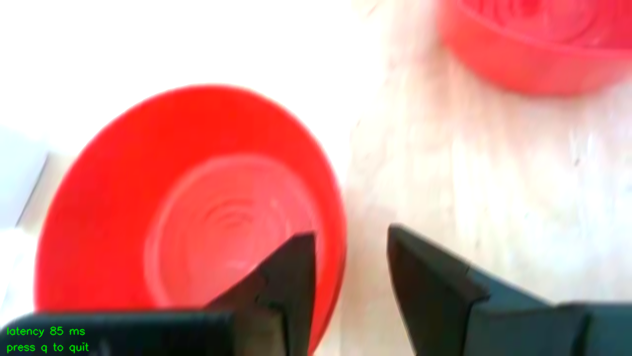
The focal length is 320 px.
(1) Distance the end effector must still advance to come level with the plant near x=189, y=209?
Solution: Roughly 4.1 cm ahead of the tips.
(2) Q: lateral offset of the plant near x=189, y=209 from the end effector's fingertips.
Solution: 7.2 cm left to line up with the plant near x=189, y=209.
